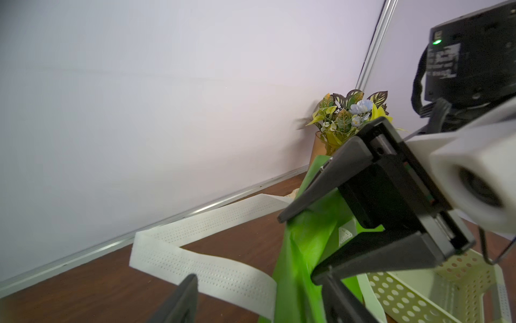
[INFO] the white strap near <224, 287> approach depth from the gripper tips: 1.0cm
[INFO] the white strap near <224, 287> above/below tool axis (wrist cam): 2.4cm down
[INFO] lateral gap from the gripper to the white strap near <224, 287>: 2.1cm left
